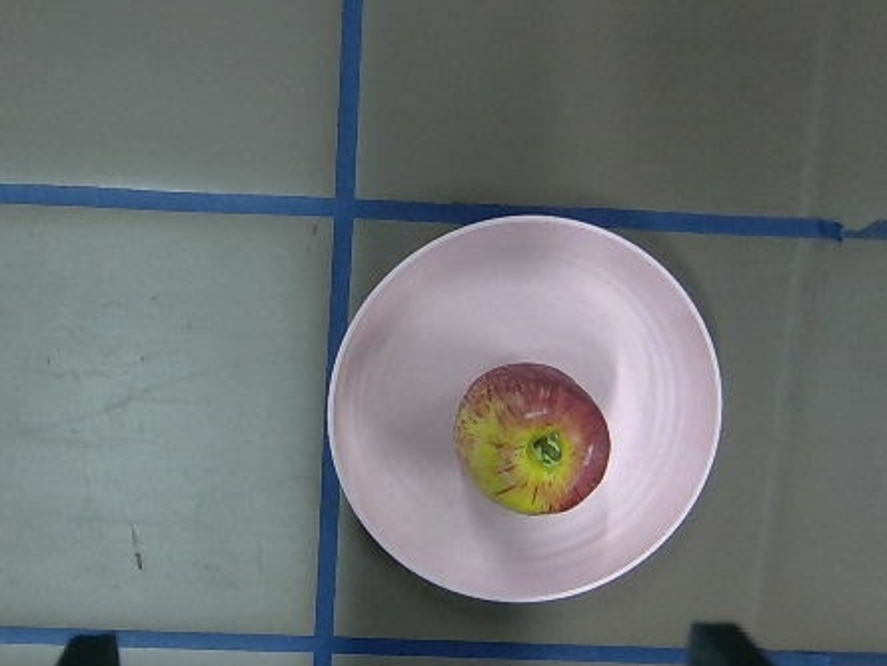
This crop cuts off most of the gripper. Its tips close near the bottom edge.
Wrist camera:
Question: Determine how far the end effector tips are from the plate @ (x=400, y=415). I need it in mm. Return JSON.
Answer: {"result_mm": 330}

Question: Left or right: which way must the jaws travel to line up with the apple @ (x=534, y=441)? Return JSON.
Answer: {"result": "right"}

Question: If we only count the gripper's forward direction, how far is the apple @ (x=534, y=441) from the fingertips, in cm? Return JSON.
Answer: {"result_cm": 25.8}

